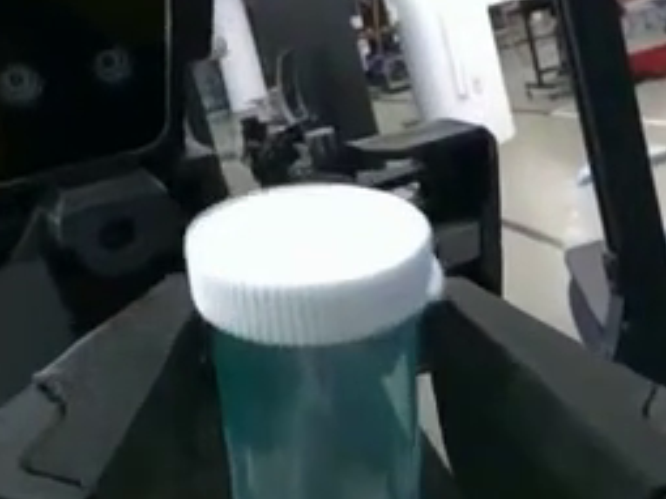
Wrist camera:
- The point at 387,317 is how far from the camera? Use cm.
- about 9.3 cm
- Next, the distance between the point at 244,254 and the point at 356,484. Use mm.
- about 30 mm
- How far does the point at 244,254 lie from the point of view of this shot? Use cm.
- about 9.5 cm
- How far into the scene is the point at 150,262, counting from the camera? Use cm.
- about 16.5 cm
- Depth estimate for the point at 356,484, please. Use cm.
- about 10.2 cm
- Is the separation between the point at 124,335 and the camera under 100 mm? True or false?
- true
